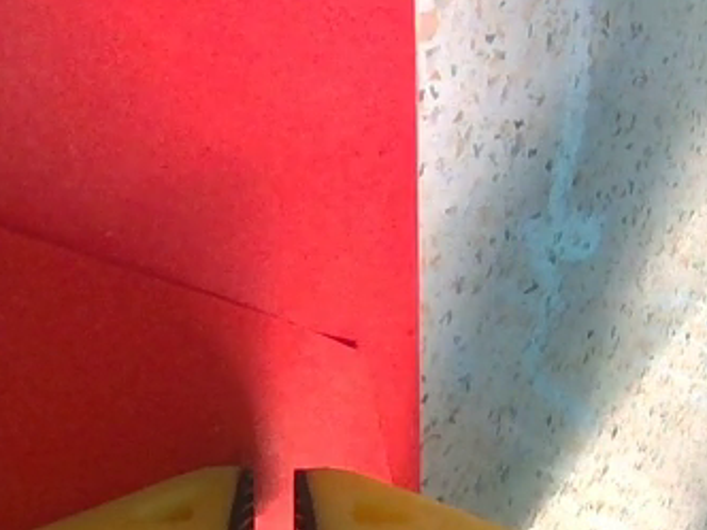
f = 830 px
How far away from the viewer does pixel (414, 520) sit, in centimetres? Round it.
About 8 centimetres from the camera.

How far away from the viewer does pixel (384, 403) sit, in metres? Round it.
Close to 0.11 metres.

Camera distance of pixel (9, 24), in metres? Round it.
0.06 metres, roughly.

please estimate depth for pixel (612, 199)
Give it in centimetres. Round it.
17 centimetres.

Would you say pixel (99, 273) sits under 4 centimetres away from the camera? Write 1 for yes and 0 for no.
0

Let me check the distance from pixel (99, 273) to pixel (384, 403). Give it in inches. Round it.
It comes to 2 inches.

